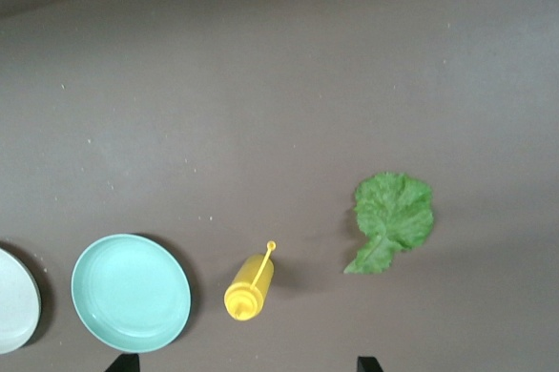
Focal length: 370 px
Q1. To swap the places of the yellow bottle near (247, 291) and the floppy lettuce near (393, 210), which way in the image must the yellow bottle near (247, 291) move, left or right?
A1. right

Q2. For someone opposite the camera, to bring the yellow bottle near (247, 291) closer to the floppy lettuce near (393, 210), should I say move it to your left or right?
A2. left

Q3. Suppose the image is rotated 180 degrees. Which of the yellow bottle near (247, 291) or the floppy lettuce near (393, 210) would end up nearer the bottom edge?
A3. the floppy lettuce

